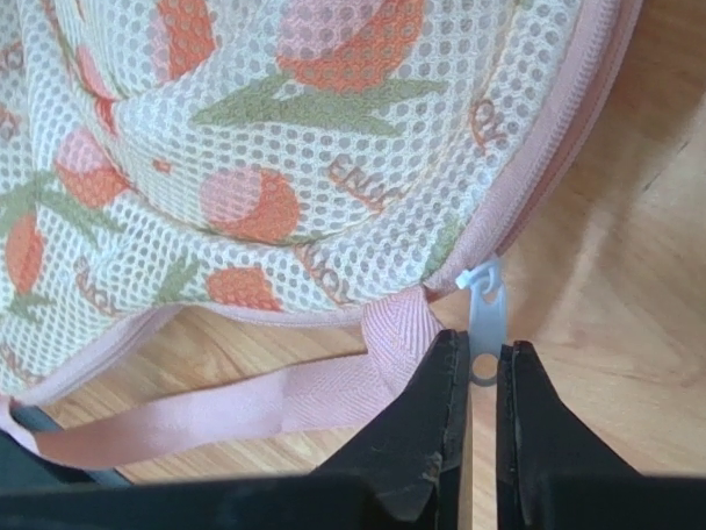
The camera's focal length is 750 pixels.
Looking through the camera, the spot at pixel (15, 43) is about 0.22 metres away.
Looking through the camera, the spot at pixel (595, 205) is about 0.16 metres away.
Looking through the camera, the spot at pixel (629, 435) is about 0.17 metres away.
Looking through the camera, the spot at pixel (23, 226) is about 0.23 metres away.
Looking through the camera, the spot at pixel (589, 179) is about 0.16 metres away.
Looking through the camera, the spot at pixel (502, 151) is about 0.13 metres away.
